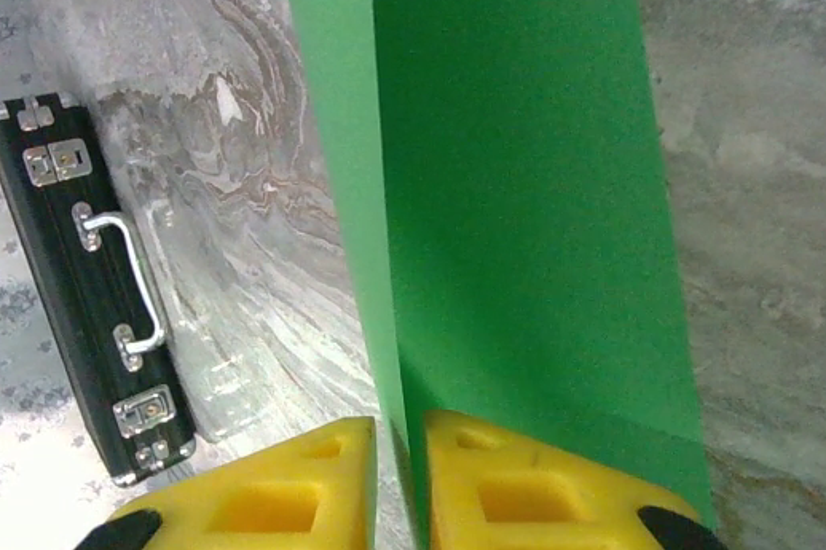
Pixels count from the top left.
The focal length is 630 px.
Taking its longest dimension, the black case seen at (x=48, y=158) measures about 11.4 inches.
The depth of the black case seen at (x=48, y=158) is 17.5 inches.
